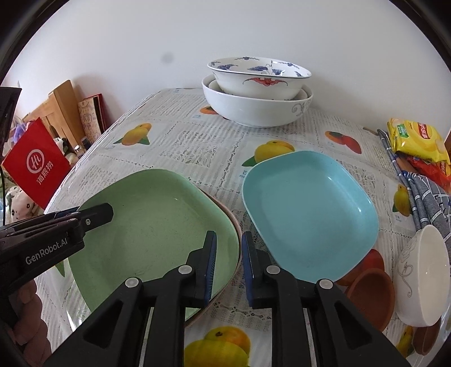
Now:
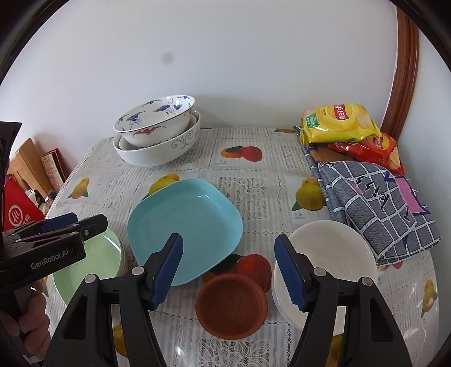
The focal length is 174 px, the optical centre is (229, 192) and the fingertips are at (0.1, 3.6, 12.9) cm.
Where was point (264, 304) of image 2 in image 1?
[394, 299]
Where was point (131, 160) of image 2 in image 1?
[226, 111]
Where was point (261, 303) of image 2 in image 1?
[392, 298]
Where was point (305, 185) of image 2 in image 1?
[400, 190]
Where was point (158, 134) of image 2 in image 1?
[274, 90]
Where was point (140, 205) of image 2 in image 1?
[257, 168]
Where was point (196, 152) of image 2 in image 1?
[297, 125]
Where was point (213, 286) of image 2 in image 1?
[365, 278]
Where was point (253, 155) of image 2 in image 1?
[354, 146]
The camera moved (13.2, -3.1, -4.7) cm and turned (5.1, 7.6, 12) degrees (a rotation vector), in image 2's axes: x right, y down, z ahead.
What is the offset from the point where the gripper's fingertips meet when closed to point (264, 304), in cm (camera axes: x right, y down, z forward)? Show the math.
Match in image 1: (394, 299)
Lens distortion: too large to triangulate
Depth by eye ≈ 14.3 cm
Right of the camera ≈ 3.5 cm
Down from the camera ≈ 11.0 cm
Offset = (right, down, depth) − fingertips = (3.5, 11.0, 14.3) − (0.1, 3.6, 12.9) = (3.4, 7.4, 1.4) cm
Between the fingers? no
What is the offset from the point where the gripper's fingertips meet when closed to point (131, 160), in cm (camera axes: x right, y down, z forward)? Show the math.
Match in image 1: (226, 111)
Lens distortion: too large to triangulate
Depth by eye ≈ 28.4 cm
Right of the camera ≈ -18.1 cm
Down from the camera ≈ -6.0 cm
Offset = (right, down, depth) − fingertips = (-18.1, -6.0, 28.4) − (0.1, 3.6, 12.9) = (-18.2, -9.6, 15.5) cm
Between the fingers? no
